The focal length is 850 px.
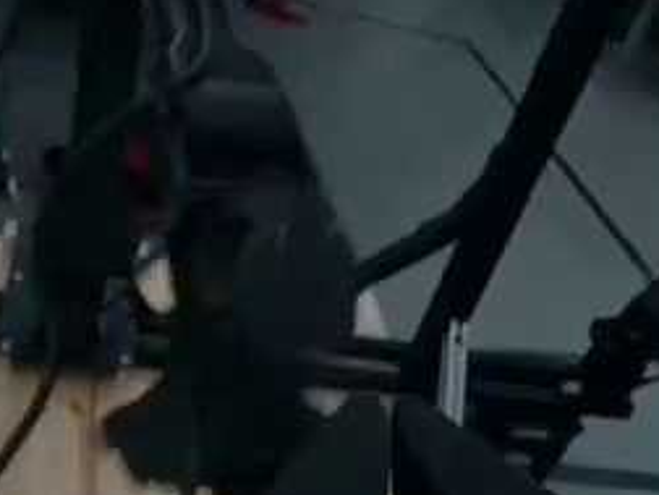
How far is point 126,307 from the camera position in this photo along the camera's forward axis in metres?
0.822

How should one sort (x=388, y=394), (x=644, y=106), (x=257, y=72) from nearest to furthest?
(x=257, y=72) < (x=388, y=394) < (x=644, y=106)

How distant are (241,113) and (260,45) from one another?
388.8 cm

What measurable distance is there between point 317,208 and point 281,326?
0.055 metres

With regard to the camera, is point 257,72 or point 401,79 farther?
point 401,79

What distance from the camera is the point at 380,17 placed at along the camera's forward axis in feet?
17.343

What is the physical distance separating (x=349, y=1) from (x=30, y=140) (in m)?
3.106

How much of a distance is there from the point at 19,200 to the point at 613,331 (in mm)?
1921

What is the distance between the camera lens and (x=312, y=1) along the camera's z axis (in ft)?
16.837

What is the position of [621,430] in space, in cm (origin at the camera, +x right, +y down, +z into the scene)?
(85.9, 54.2, 247.4)

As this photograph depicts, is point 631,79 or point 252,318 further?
point 631,79

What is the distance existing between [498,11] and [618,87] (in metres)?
1.087

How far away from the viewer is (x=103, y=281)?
30.09 inches

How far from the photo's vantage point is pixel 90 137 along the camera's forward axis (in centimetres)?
66.4

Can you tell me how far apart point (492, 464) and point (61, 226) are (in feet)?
2.158

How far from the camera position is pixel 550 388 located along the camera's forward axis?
0.978 meters

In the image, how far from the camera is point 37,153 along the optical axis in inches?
102.84

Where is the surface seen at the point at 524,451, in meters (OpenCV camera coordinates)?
(0.224, 0.236, 0.965)

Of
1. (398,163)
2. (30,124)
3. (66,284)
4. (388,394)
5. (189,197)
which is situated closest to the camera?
(189,197)

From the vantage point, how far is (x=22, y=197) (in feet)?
7.980

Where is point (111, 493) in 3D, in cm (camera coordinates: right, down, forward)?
(-18.0, 20.2, 68.2)

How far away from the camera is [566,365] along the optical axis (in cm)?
100.1

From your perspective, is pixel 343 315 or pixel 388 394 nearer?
pixel 343 315
